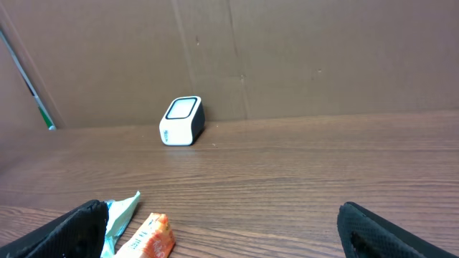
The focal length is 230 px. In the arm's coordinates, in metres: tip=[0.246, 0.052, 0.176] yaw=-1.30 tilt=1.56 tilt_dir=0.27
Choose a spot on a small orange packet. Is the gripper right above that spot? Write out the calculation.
Small orange packet: pixel (150, 244)
Spot straight below the gripper: below the image
Offset right in the image ≈ -0.115 m
Offset up in the image ≈ 0.113 m
Image right, in the arm's axes = (cos(yaw), sin(yaw)) = (cos(-1.30), sin(-1.30)) = (0.267, -0.964)
Image up, in the arm's axes = (-sin(yaw), cos(yaw)) = (0.964, 0.267)
Move = offset right × image right + offset up × image up = -0.115 × (0.267, -0.964) + 0.113 × (0.964, 0.267) = (0.078, 0.141) m
New position = tip + move = (0.246, 0.052) + (0.078, 0.141) = (0.324, 0.193) m
Distance to move = √(0.078² + 0.141²) = 0.161 m
Lined up (within 0.02 m)? 0.161 ≥ 0.02, so no
